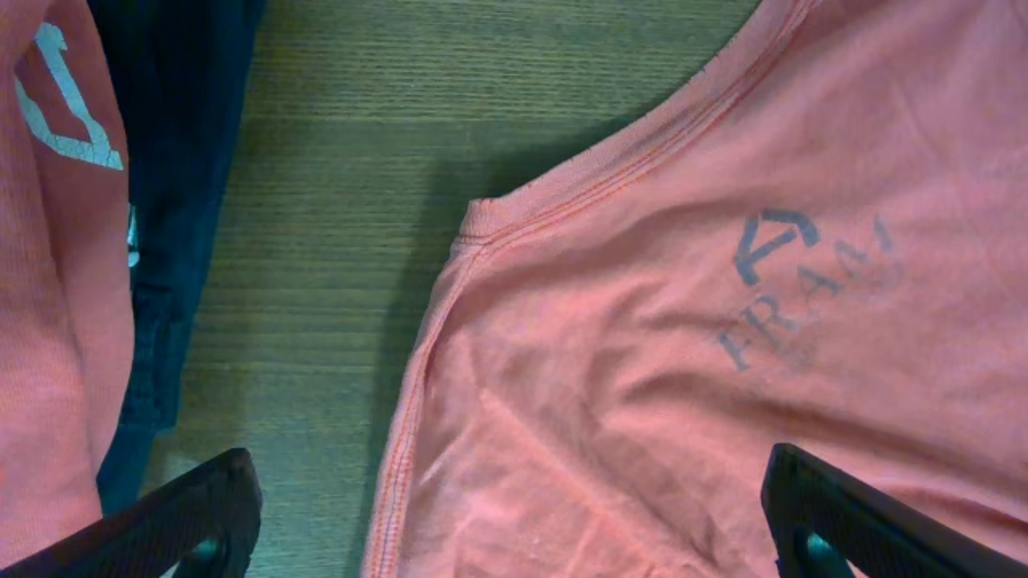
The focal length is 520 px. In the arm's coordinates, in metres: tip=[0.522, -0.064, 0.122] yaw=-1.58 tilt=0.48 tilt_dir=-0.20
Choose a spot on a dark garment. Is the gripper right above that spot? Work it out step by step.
Dark garment: at (177, 40)
Going straight down, the gripper lands at: (483, 375)
Offset right in the image ≈ -0.105 m
Offset up in the image ≈ 0.117 m
Image right, in the arm's axes = (cos(yaw), sin(yaw)) = (cos(-1.58), sin(-1.58)) = (-0.009, -1.000)
Image up, in the arm's axes = (-sin(yaw), cos(yaw)) = (1.000, -0.009)
Move = offset right * image right + offset up * image up = -0.105 * (-0.009, -1.000) + 0.117 * (1.000, -0.009) = (0.118, 0.104) m
Goal = tip + move = (0.522, -0.064) + (0.118, 0.104) = (0.640, 0.040) m
Distance to move = sqrt(0.118^2 + 0.104^2) = 0.157 m
Lined up (within 0.02 m)? 0.157 >= 0.02, so no
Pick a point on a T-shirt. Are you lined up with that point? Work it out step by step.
T-shirt: at (741, 289)
Going straight down, the gripper lands at: (483, 375)
Offset right in the image ≈ 0.114 m
Offset up in the image ≈ 0.037 m
Image right, in the arm's axes = (cos(yaw), sin(yaw)) = (cos(-1.58), sin(-1.58)) = (-0.009, -1.000)
Image up, in the arm's axes = (-sin(yaw), cos(yaw)) = (1.000, -0.009)
Move = offset right * image right + offset up * image up = 0.114 * (-0.009, -1.000) + 0.037 * (1.000, -0.009) = (0.036, -0.114) m
Goal = tip + move = (0.522, -0.064) + (0.036, -0.114) = (0.558, -0.178) m
Distance to move = sqrt(0.036^2 + (-0.114)^2) = 0.120 m
Lined up (within 0.02 m)? 0.120 >= 0.02, so no
